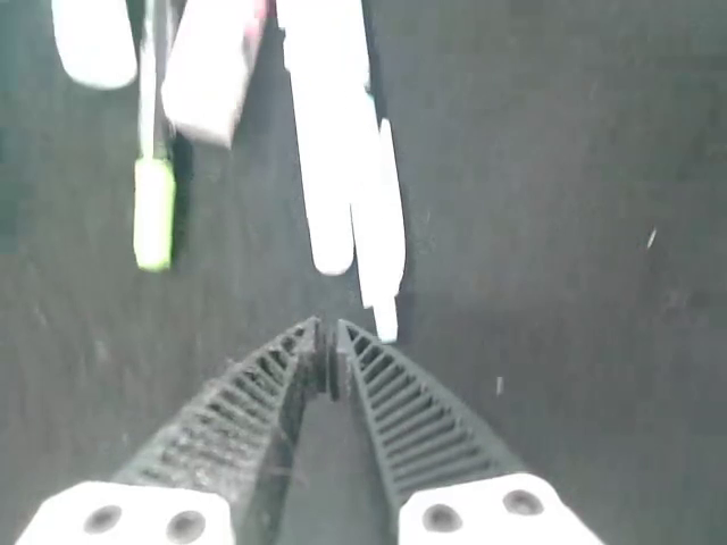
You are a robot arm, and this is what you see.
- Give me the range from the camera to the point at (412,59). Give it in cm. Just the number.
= 16.1
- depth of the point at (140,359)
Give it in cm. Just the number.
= 14.9
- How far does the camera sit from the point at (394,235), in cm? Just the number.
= 15.2
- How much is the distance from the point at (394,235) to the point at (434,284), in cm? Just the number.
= 1.9
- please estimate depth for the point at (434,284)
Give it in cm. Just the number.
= 15.1
